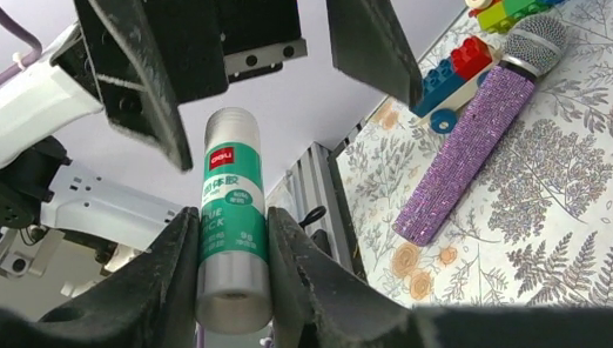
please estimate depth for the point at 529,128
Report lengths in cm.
48.6 centimeters
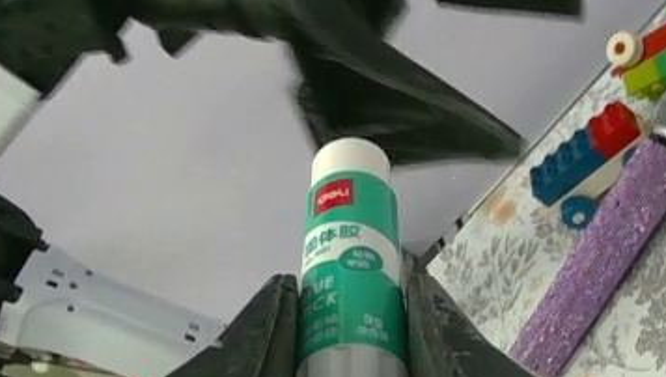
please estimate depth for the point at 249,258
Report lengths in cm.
93.5 centimeters
